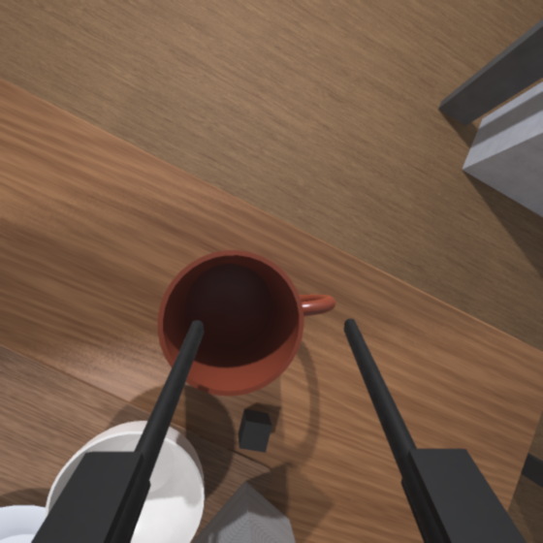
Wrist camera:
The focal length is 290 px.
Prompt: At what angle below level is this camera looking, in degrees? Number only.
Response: 80

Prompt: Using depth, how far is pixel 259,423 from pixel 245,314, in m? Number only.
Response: 0.096

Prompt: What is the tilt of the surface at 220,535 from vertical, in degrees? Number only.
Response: 0

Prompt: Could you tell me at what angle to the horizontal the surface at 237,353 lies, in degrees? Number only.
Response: 89

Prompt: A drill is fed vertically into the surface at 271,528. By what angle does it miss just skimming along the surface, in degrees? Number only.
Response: 0

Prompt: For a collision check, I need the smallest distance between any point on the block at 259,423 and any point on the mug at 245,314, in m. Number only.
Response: 0.055

